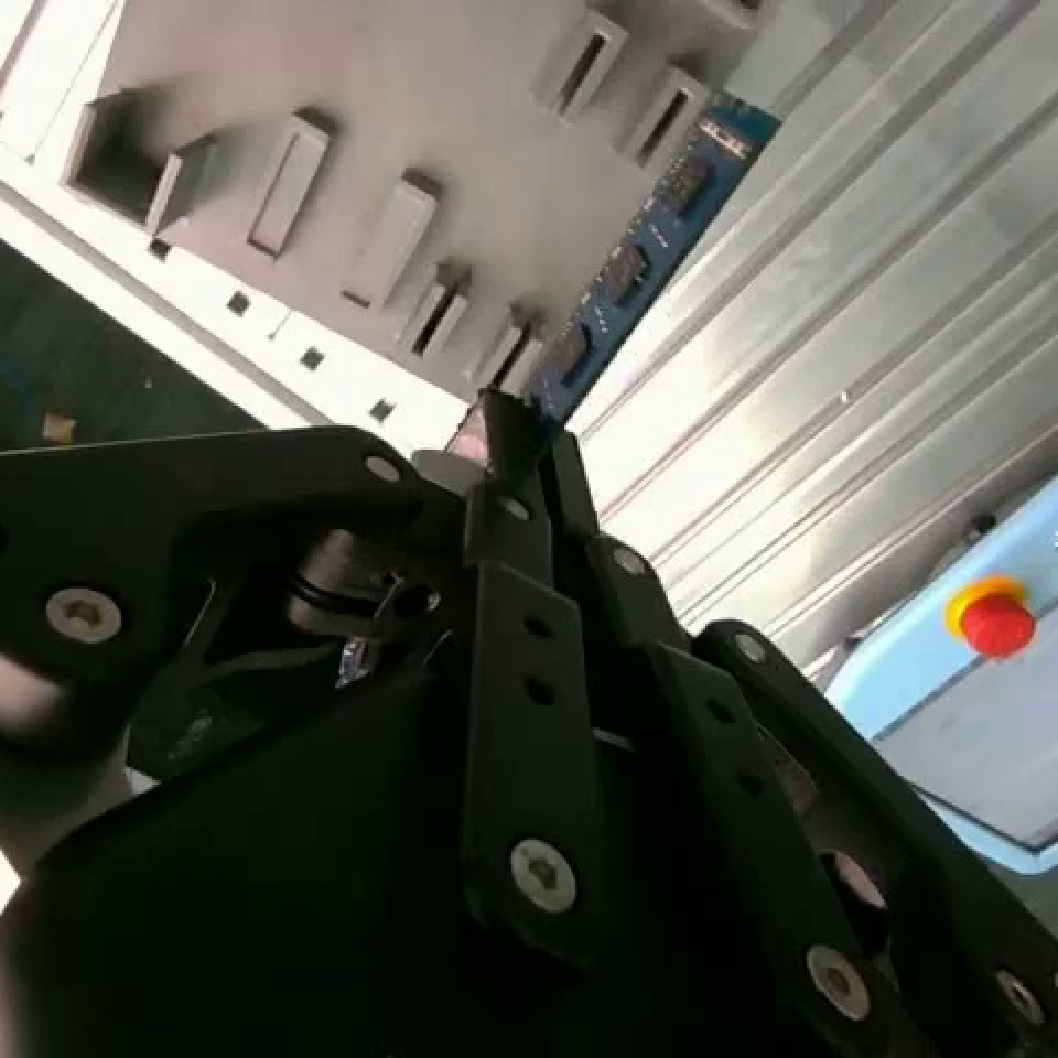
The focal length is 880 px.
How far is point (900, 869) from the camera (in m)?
0.097
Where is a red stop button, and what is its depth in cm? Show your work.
Location: (992, 618)
Edges: (972, 582), (1008, 655)
Apparent size = √((1008 − 972)² + (655 − 582)²) = 81 px
Physical size ≈ 2.3 cm
Depth = focal length × physical size ÷ apparent size = 880 × 2.3 ÷ 81 = 25.0 cm
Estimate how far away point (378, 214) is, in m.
0.203
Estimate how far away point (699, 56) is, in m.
0.181
